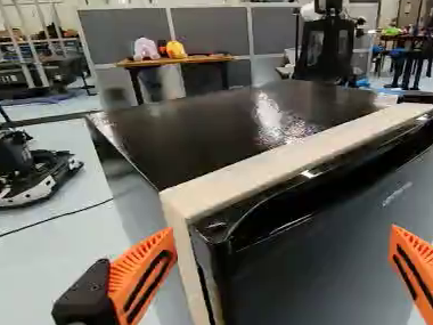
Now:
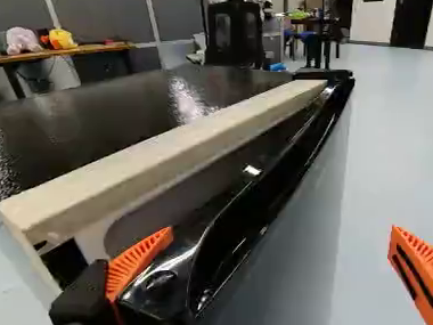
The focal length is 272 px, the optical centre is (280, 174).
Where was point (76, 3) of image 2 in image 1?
[191, 20]
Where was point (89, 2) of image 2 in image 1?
[201, 19]
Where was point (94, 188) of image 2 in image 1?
[235, 192]
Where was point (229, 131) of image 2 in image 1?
[343, 152]
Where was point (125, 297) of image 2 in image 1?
moved
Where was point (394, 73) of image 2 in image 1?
out of view
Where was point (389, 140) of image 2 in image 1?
out of view
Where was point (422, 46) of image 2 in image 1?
out of view
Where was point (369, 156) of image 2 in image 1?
out of view
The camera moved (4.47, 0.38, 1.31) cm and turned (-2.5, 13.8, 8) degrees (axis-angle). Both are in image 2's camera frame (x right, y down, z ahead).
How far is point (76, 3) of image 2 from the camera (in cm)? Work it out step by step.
Match in image 1: (191, 20)
Lens distortion: small
Without the rotation = (191, 20) rotated by (2.5, -13.8, -8) degrees = (81, 3)
Parallax in x = 81 - 76 = 5 px, too small to triangulate
Depth by eye ≈ 228.5 cm
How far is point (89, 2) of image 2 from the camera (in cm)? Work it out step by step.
Match in image 1: (201, 19)
Lens distortion: small
Without the rotation = (201, 19) rotated by (2.5, -13.8, -8) degrees = (93, 2)
Parallax in x = 93 - 89 = 4 px, too small to triangulate
Depth by eye ≈ 233.6 cm
